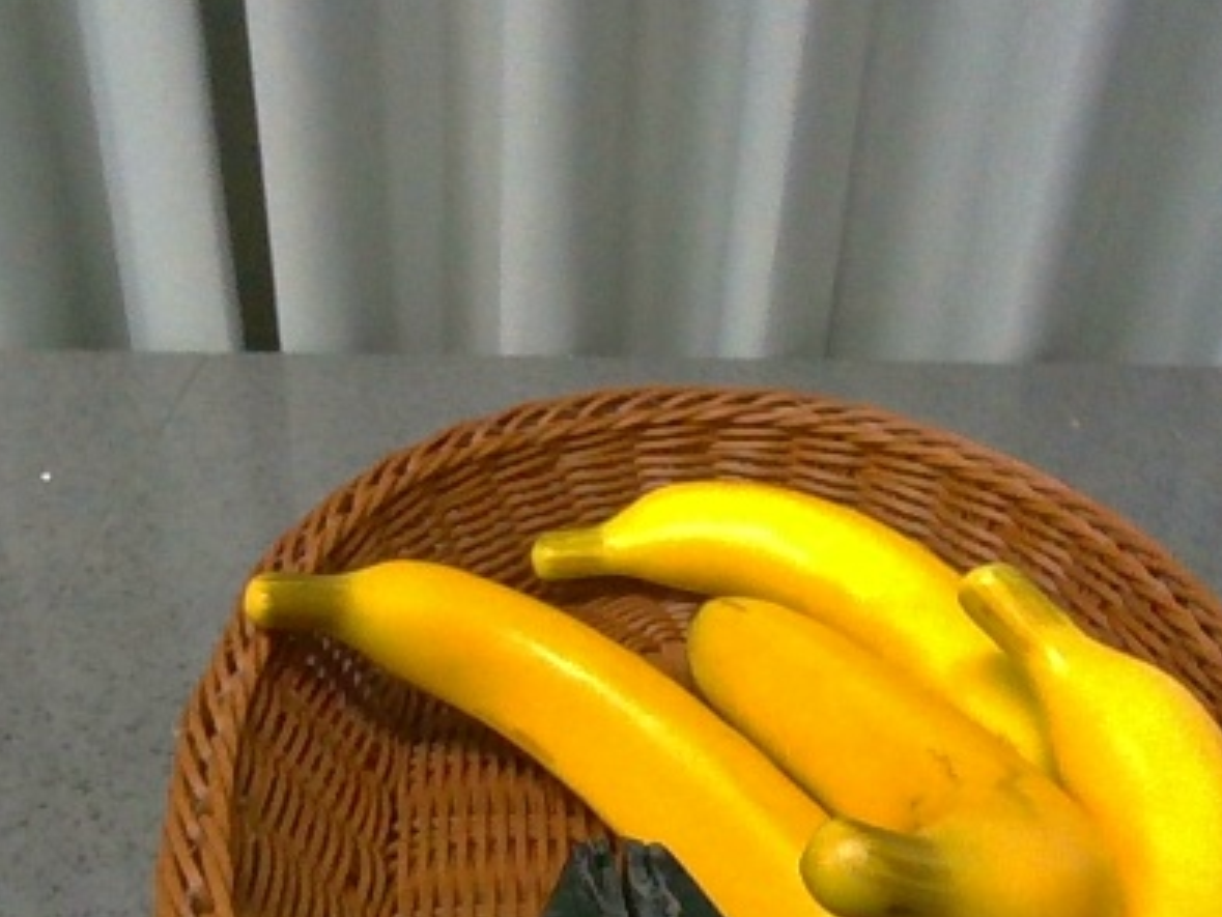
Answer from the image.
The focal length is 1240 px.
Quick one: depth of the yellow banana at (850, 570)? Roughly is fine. Somewhere near 369 millimeters.
